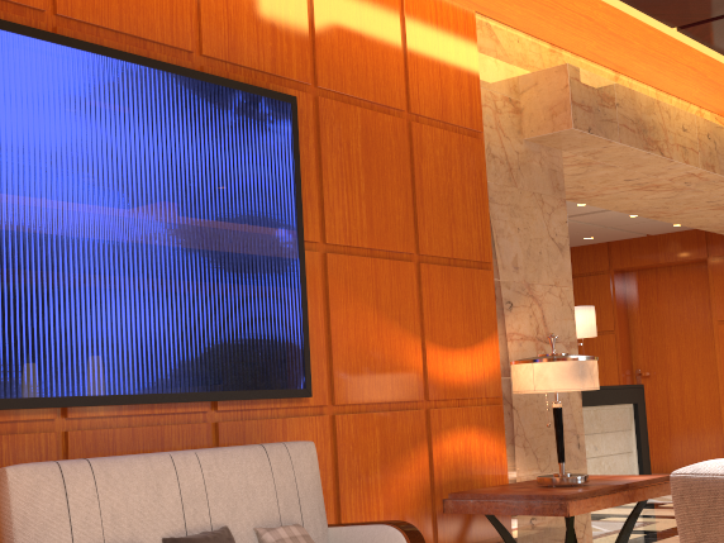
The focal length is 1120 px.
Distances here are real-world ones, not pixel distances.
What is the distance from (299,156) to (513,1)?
8.83ft

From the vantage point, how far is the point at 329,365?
18.1 ft

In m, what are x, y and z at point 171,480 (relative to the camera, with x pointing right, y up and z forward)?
(-0.73, -0.80, 4.24)

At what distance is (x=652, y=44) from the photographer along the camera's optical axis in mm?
9145

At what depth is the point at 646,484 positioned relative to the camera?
6108 millimetres

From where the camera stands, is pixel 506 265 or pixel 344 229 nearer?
pixel 344 229

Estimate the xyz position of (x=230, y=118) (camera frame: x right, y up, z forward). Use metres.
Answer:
(-0.59, 0.69, 5.06)

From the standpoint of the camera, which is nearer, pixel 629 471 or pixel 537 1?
pixel 537 1

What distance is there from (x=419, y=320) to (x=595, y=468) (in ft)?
17.8

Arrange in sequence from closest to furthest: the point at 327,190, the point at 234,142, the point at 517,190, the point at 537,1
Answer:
the point at 234,142
the point at 327,190
the point at 517,190
the point at 537,1

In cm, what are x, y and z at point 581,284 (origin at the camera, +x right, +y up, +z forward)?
(295, -17, 1530)

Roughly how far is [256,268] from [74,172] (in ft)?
3.47

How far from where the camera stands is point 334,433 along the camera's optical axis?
5469 millimetres

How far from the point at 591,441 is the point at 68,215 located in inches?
304

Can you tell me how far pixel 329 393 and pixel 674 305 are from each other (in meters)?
10.3

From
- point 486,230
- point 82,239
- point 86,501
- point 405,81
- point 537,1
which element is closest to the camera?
point 86,501

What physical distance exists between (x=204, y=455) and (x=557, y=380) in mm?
2132

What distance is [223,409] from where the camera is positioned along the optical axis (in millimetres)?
4878

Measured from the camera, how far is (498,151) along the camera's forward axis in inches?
279

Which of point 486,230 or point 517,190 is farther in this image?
point 517,190

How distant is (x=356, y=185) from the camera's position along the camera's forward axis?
5819 millimetres

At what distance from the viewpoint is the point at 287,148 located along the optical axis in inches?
211

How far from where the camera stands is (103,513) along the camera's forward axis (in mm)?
3944
